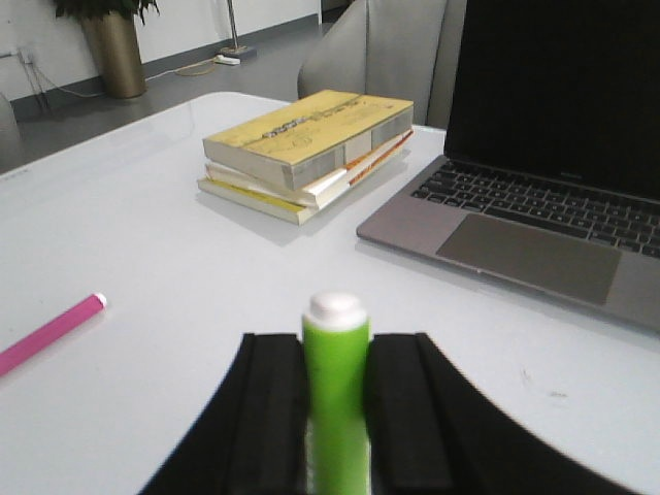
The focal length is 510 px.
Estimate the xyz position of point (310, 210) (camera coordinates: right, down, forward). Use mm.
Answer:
(-17, -26, 527)

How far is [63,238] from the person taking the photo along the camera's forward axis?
526 mm

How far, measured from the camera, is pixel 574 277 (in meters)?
0.419

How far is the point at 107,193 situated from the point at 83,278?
171mm

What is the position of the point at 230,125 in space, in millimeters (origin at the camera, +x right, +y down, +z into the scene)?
(-148, -169, 781)

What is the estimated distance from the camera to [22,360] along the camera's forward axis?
374 millimetres

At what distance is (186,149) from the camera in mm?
711

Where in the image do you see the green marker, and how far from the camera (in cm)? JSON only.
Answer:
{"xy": [337, 397], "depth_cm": 11.1}

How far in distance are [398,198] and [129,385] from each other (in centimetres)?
31.8

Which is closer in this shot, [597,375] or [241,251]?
[597,375]

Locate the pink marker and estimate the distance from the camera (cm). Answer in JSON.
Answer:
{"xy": [45, 335], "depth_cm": 38.6}

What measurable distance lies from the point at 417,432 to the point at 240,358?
0.127 ft

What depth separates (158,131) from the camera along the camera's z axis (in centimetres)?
77.1

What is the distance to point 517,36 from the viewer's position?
53.9cm

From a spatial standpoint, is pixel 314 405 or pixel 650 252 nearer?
pixel 314 405

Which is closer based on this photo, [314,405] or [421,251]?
[314,405]

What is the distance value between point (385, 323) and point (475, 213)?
17.8 centimetres

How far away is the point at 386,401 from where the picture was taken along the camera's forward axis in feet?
0.307

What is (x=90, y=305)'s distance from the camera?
411mm
